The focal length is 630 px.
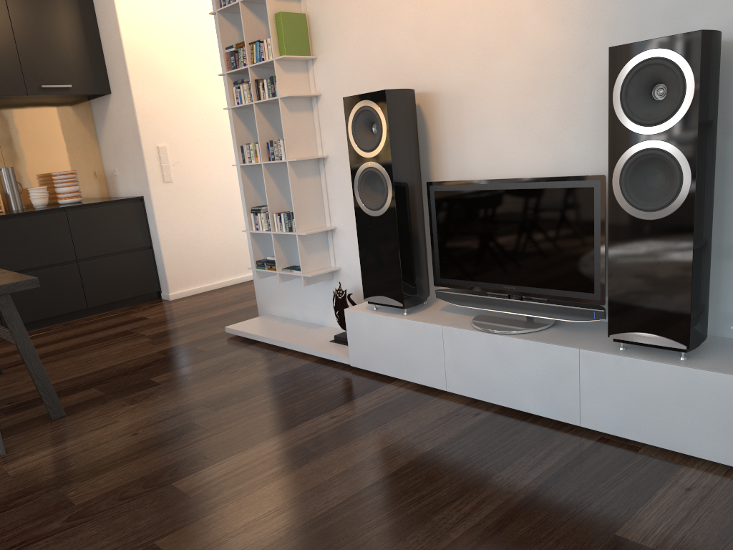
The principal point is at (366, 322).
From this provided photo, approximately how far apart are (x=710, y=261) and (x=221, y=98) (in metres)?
4.57

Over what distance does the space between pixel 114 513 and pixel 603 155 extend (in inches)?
86.1

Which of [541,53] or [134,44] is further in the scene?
[134,44]

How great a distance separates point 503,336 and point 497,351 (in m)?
0.08

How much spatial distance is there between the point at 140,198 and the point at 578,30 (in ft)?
13.1

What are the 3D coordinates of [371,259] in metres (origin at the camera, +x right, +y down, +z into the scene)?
(0.02, -0.30, 3.01)

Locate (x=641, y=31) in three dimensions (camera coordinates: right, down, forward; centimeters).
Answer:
(95, -101, 220)

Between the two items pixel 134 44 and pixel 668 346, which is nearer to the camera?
pixel 668 346

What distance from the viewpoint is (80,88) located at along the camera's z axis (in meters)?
5.07

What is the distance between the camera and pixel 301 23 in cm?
332

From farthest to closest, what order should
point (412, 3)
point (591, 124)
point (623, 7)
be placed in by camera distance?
point (412, 3) → point (591, 124) → point (623, 7)

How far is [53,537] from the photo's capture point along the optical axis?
204cm

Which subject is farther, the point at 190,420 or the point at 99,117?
the point at 99,117

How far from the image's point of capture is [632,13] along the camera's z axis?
2.20 m

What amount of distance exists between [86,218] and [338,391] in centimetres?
311

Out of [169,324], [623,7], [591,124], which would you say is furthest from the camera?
[169,324]

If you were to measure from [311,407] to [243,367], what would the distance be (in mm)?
783

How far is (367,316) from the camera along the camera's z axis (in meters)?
3.09

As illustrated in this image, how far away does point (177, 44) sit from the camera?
520cm

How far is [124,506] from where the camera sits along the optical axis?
2.18 m

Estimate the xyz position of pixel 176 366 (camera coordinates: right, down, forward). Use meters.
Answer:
(-1.09, 0.25, 3.64)

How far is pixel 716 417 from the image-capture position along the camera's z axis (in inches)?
78.7

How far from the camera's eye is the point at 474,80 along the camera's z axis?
2.73 meters
